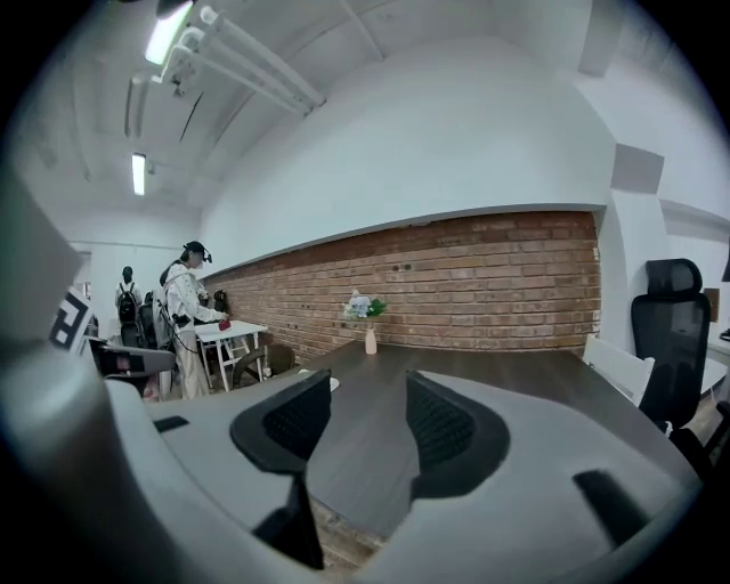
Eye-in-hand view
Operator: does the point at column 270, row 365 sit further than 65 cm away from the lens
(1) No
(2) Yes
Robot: 2
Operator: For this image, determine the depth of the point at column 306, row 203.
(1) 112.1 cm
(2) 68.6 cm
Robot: 1
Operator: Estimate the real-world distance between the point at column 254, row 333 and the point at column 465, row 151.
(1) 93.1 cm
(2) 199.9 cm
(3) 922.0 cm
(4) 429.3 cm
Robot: 2
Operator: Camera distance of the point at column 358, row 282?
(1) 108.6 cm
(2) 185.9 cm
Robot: 1
